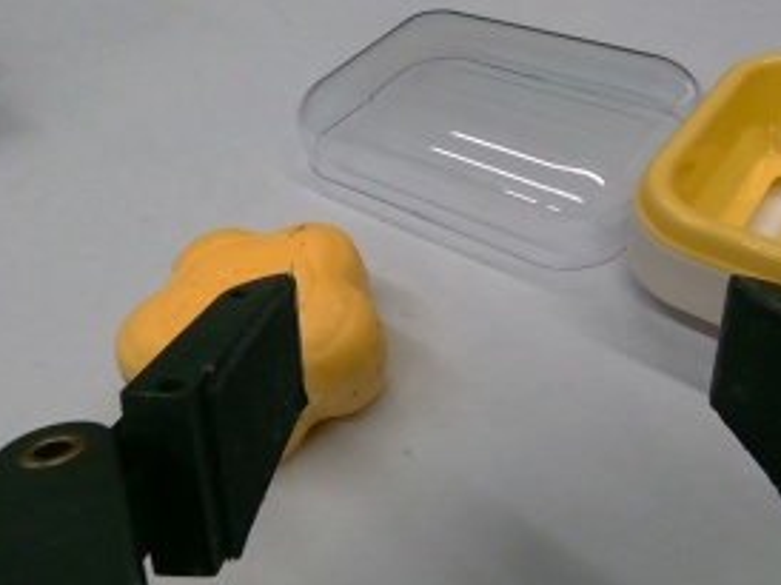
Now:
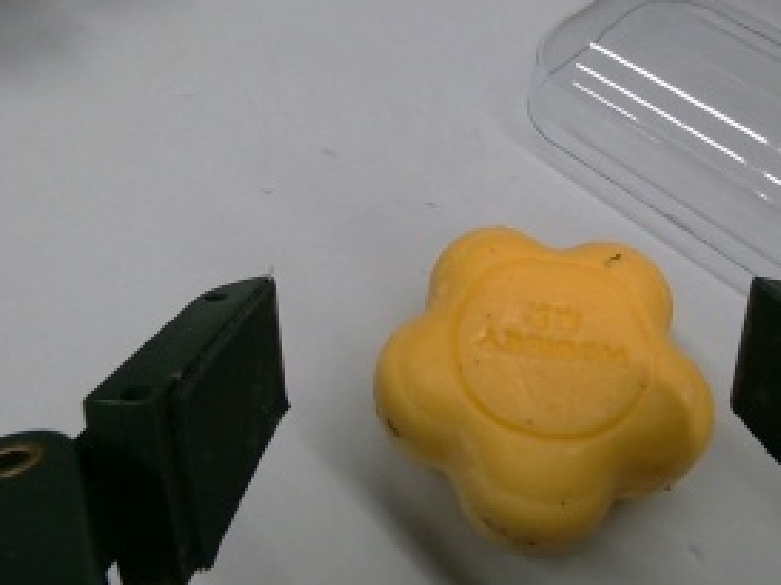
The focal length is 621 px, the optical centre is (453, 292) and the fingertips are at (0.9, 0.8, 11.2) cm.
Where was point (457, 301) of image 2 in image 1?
[175, 280]
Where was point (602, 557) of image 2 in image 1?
[323, 470]
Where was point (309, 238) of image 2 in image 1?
[122, 283]
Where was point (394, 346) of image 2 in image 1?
[127, 321]
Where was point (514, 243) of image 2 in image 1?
[226, 235]
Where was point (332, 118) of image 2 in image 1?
[149, 194]
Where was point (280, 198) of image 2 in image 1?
[102, 259]
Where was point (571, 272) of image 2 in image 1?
[264, 245]
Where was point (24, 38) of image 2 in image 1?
out of view
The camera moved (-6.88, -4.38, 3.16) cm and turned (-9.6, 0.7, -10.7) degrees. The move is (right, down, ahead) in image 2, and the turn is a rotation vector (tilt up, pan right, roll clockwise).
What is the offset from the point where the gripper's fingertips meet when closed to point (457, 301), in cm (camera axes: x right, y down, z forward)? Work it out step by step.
In image 1: (175, 280)
Lens distortion: small
With the camera's turn undone = (175, 280) rotated by (9.6, -0.7, 10.7) degrees = (176, 121)
Shift in x = 176 - 457 = -281 px
Pixels from centre = 176 - 453 = -277 px
Depth = (focal length · move right - pixels from centre · move ahead) / shift = (621 · (-6.88) - (-277) · 3.16) / (-281) = (-4272.48 - (-875.32)) / (-281) = -3397.16 / (-281) = 12.1 cm
Right of the camera = (x - centre x) · depth / focal length = (457 - 453) · 12.1 / 621 = 0.1 cm
Down from the camera = (y - centre y) · depth / focal length = (301 - 292) · 12.1 / 621 = 0.2 cm
From the fingertips = (right, down, depth) - fingertips = (0.1, 0.2, 12.1) - (0.9, 0.8, 11.2) = (-0.8, -0.6, 0.9) cm
If I closed now, would that point be between the fingertips? maybe
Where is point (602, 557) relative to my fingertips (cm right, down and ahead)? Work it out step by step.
In image 1: (323, 470)
Lens distortion: small
With the camera's turn undone = (323, 470) rotated by (9.6, -0.7, 10.7) degrees = (299, 336)
Shift in x = 299 - 602 = -303 px
Pixels from centre = 299 - 453 = -154 px
Depth = (focal length · move right - pixels from centre · move ahead) / shift = (621 · (-6.88) - (-154) · 3.16) / (-303) = (-4272.48 - (-486.64)) / (-303) = -3785.84 / (-303) = 12.5 cm
Right of the camera = (x - centre x) · depth / focal length = (602 - 453) · 12.5 / 621 = 3.0 cm
Down from the camera = (y - centre y) · depth / focal length = (557 - 292) · 12.5 / 621 = 5.3 cm
From the fingertips = (right, down, depth) - fingertips = (3.0, 5.3, 12.5) - (0.9, 0.8, 11.2) = (2.1, 4.5, 1.3) cm
If I closed now, would that point be between the fingertips? no
